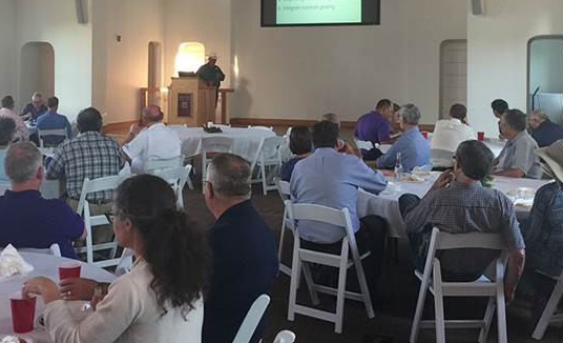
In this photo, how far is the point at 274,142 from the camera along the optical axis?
357 inches

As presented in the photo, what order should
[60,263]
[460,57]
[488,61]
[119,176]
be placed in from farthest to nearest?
1. [460,57]
2. [488,61]
3. [119,176]
4. [60,263]

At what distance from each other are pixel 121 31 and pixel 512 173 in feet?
33.6

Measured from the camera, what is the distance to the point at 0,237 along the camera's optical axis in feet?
10.1

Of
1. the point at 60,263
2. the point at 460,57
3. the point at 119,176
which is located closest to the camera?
the point at 60,263

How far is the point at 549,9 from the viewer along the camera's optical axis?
11486mm

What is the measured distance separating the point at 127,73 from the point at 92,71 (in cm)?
141

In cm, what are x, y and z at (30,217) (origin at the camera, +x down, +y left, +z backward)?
(20, 111, -309)

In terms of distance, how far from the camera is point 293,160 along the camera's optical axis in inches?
214

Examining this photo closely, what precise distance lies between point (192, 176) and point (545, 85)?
7100mm

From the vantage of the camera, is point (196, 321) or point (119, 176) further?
point (119, 176)

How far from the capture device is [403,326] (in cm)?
438

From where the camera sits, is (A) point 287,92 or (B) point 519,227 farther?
(A) point 287,92

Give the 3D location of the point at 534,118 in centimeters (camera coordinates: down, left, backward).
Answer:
(-53, -249, -724)

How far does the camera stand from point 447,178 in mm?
4051

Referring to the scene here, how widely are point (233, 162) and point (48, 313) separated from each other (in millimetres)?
1017

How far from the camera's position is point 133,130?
24.4ft

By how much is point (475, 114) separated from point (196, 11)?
21.8 ft

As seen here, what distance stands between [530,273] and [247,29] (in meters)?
12.3

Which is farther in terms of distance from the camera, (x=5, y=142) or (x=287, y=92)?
(x=287, y=92)

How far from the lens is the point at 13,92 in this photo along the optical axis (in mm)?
13147

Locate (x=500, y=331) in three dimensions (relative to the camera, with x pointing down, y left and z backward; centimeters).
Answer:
(81, -111, -374)

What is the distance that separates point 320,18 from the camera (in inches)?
597
